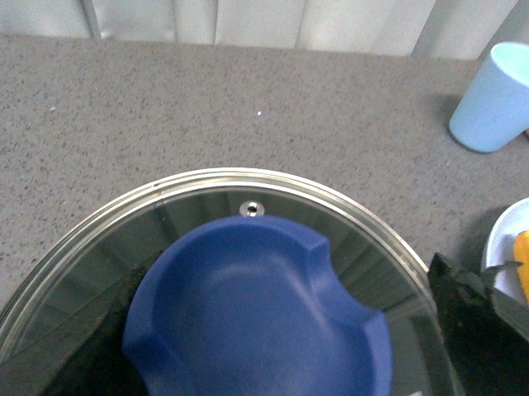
What's the along-axis gap between the gripper tips and the corn?
1: 2.9 centimetres
2: 11.2 centimetres
3: 4.5 centimetres
4: 7.1 centimetres
2: 11.2 centimetres
What lateral offset separates the corn from the gripper's fingertips?
1: left: 18.0 centimetres
2: right: 18.0 centimetres
2: right: 18.0 centimetres
